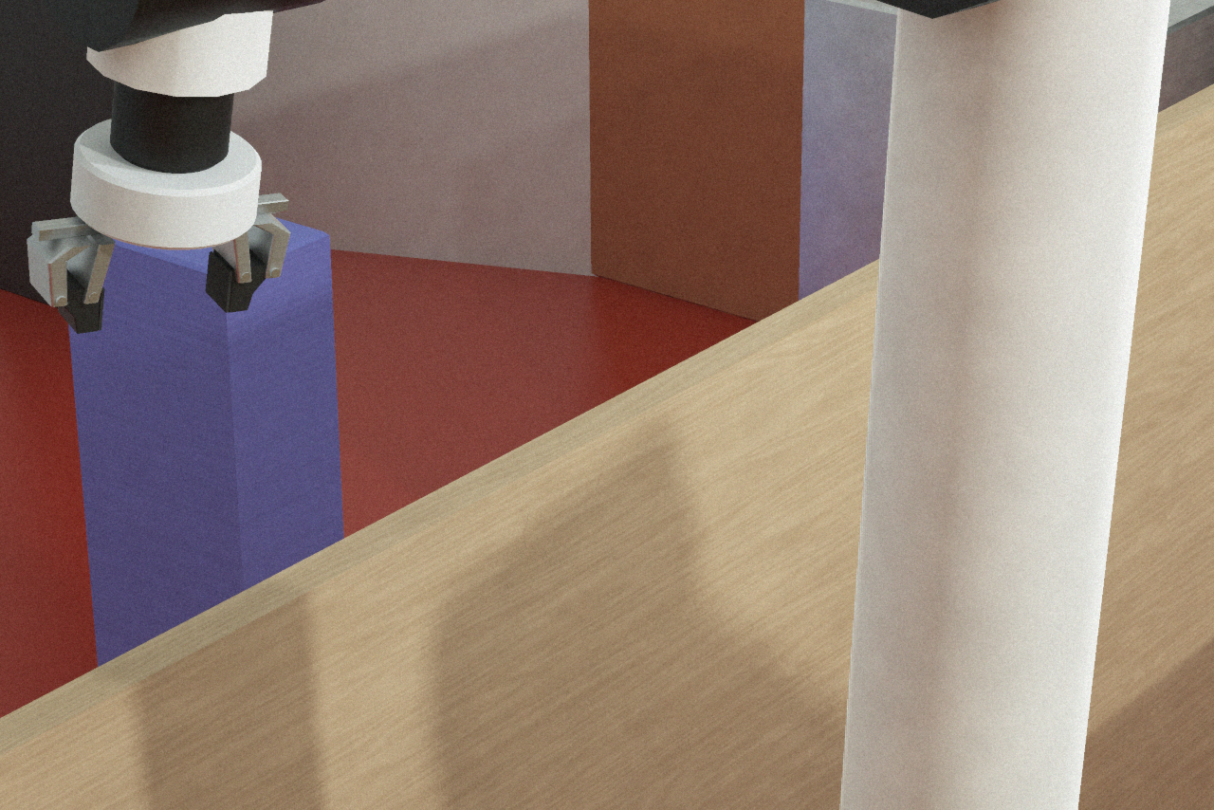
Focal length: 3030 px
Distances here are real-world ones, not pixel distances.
Measured point to point, the point at (166, 87) and the point at (992, 10) are 0.52 m apart.
In the real scene, the point at (955, 320) and the point at (615, 620) are separated by 0.48 m, point to point.
The distance from the camera to the point at (248, 36) is 1.28 m.
The depth of the point at (615, 620) is 1.34 m.
From the lens, the point at (166, 87) is about 1.27 m away.
The depth of the point at (992, 10) is 0.85 m.
Comparing the point at (955, 320) and the point at (56, 48), the more distant object is the point at (56, 48).
The point at (133, 428) is at a depth of 2.67 m.
